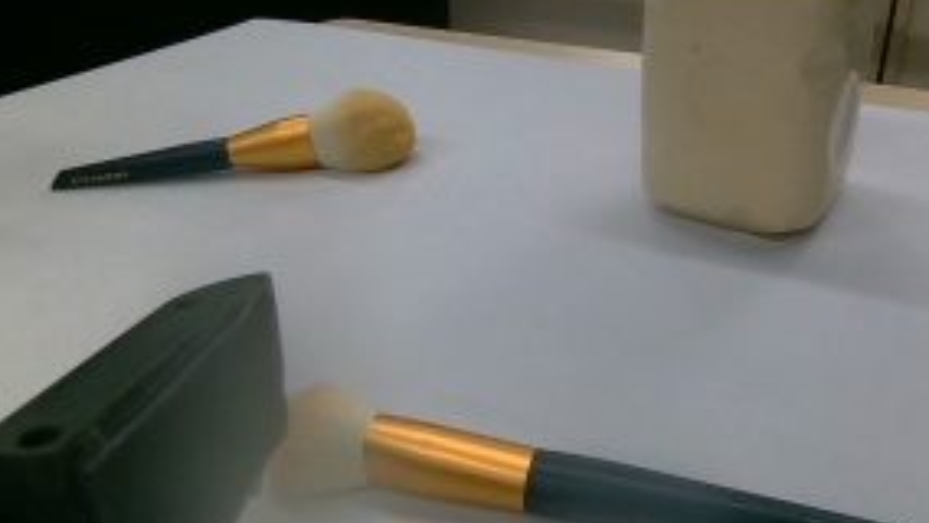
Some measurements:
Input: What's the real length of the golden ferrule @ 430,459, longest dimension?
[A] 9.1 centimetres
[B] 18.5 centimetres
[C] 37.6 centimetres
[D] 4.5 centimetres
Output: D
Input: Looking at the golden ferrule @ 430,459, how wide is it? [centimetres]
Output: 1.8 centimetres
Input: How far does the golden ferrule @ 430,459 lie from the point of view of this shot?
[A] 12.8 centimetres
[B] 19.0 centimetres
Output: B
